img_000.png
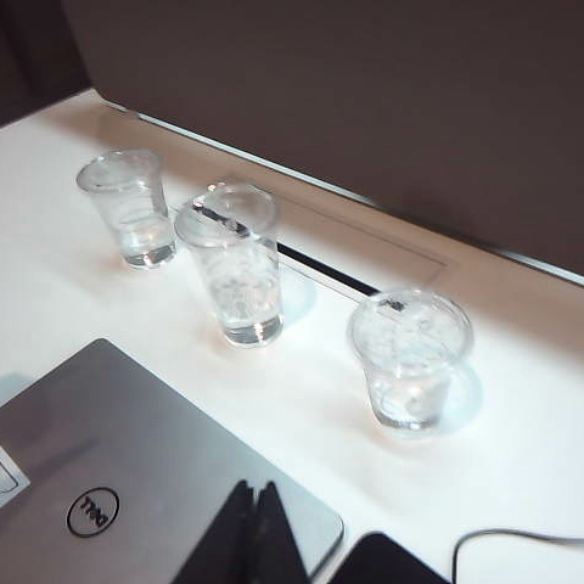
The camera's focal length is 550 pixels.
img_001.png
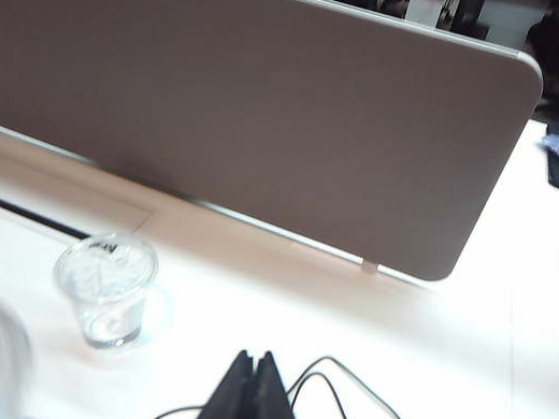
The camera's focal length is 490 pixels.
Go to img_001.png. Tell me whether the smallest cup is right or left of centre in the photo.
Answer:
left
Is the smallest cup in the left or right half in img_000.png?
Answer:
right
